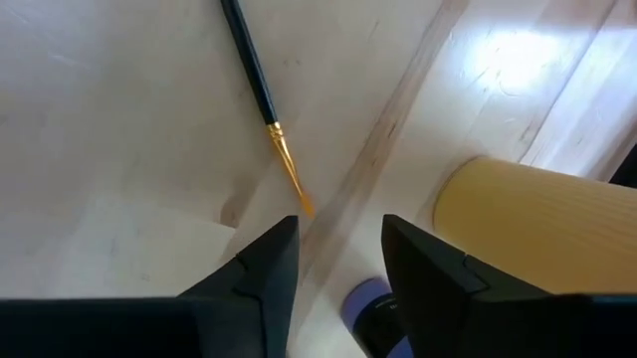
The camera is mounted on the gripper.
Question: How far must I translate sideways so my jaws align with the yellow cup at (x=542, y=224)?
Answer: Right: 0.076 metres.

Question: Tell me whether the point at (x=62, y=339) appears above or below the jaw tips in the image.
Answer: Below.

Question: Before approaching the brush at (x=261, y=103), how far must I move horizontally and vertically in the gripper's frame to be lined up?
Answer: Left: 0.030 metres, up: 0.040 metres.

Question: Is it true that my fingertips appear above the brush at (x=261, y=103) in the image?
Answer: No.

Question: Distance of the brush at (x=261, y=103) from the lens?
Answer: About 0.111 metres.

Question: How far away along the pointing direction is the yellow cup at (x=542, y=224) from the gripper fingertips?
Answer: About 0.012 metres.

